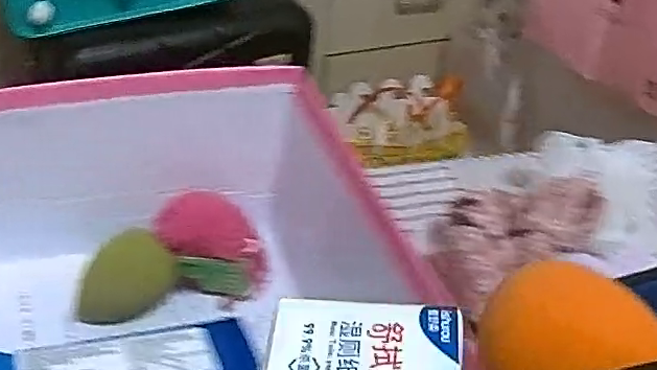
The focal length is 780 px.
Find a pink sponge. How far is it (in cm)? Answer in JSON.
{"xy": [194, 222], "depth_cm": 37.5}
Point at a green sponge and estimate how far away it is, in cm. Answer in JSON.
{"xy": [131, 274], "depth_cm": 37.0}
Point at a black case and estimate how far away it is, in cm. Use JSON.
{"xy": [264, 24], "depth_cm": 95.4}
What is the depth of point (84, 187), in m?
0.383
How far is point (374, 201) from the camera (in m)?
0.317
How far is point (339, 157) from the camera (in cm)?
34.4
